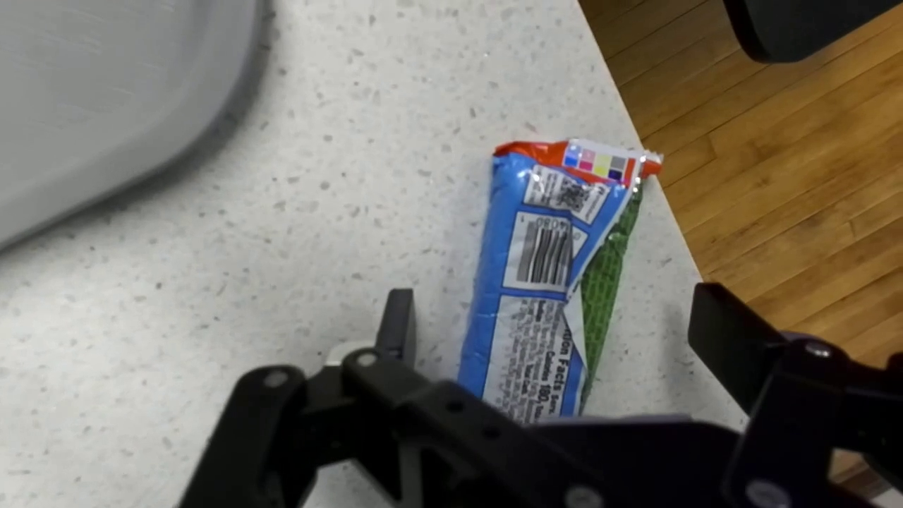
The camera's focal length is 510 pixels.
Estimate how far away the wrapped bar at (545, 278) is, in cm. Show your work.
Real size ≈ 4.5 cm
Edge pixels: (477, 265), (616, 293)
Apparent size = √((616 - 477)² + (293 - 265)²) = 142 px
Depth = focal length · real size / apparent size = 510 · 4.5 / 142 = 16.2 cm
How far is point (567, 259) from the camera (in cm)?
15.5
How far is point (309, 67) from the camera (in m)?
0.149
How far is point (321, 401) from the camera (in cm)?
10.8
